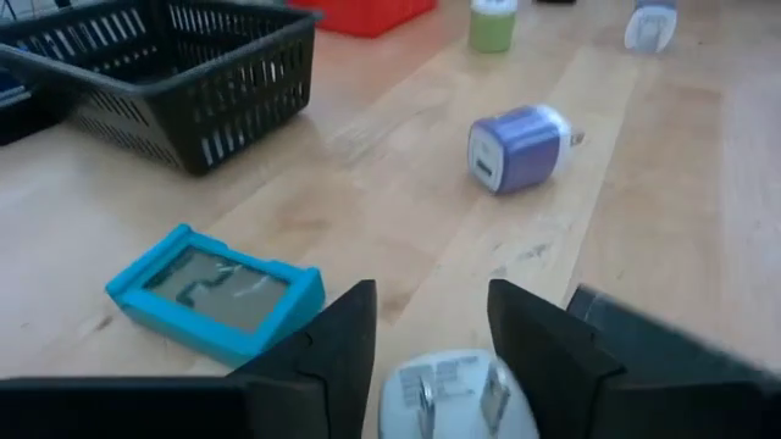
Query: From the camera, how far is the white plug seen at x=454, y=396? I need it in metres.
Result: The white plug seen at x=454, y=396 sits about 0.076 m away.
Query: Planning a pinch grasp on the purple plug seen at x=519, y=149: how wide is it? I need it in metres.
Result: About 0.048 m across.
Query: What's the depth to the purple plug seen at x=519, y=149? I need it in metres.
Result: Estimated at 0.163 m.
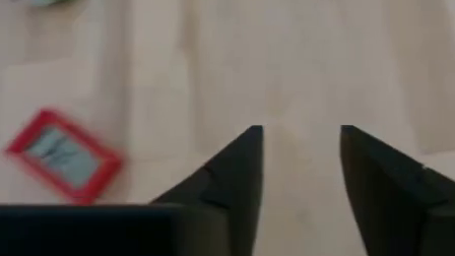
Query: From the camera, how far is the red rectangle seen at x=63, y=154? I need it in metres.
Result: The red rectangle seen at x=63, y=154 sits about 0.202 m away.
